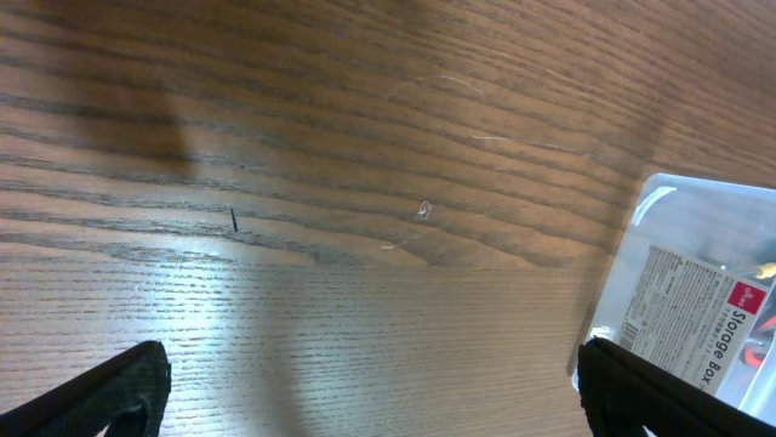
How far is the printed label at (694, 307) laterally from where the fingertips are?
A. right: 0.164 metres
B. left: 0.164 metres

A

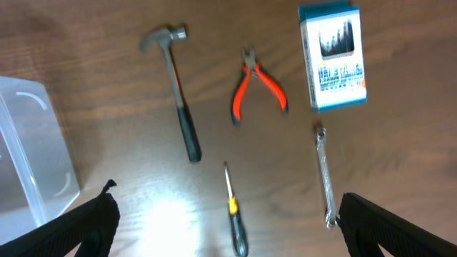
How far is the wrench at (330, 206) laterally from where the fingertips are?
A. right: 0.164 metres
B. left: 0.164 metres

A

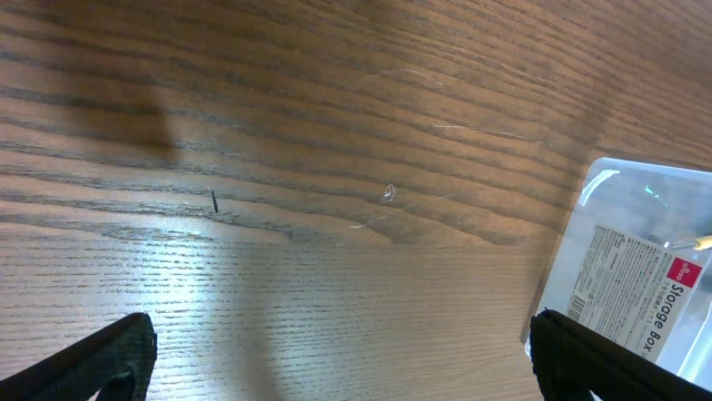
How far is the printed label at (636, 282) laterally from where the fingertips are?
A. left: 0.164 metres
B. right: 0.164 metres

B

